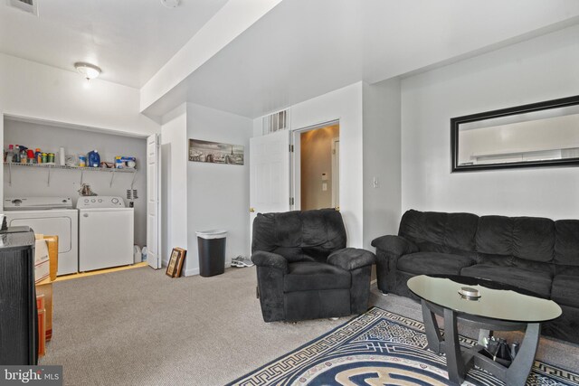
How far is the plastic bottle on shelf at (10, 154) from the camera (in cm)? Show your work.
Endpoints: (11, 144), (9, 162)
Real span ≈ 24.1 cm
Span in the image = sqrt((11 - 9)^2 + (162 - 144)^2) = 18 px
Focal length ≈ 280 px
Depth = focal length * real span / span in the image = 280 * 24.1 / 18 = 374.9 cm
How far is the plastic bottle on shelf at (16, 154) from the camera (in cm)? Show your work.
Endpoints: (16, 144), (16, 162)
Real span ≈ 24.6 cm
Span in the image = 162 - 144 = 18 px
Depth = focal length * real span / span in the image = 280 * 24.6 / 18 = 382.7 cm
